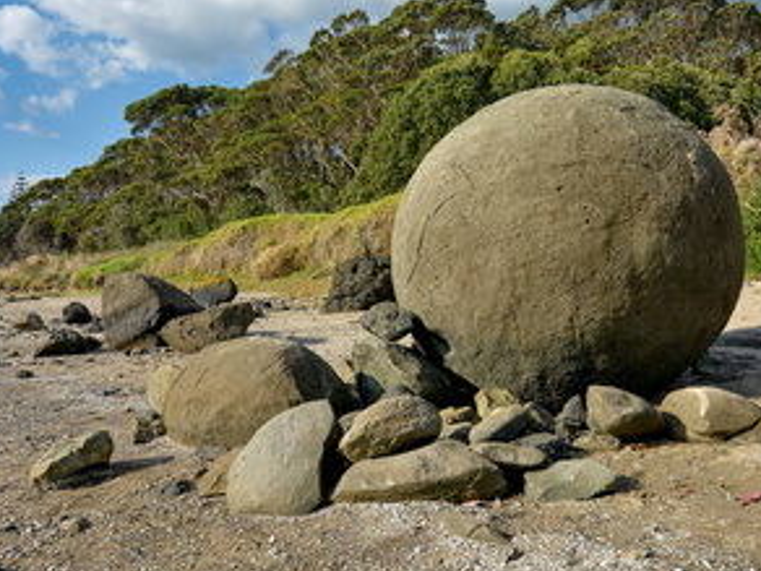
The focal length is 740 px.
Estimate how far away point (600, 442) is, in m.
5.11
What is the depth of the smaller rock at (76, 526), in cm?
417.6
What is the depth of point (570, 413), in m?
5.46
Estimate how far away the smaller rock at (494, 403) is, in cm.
578.9
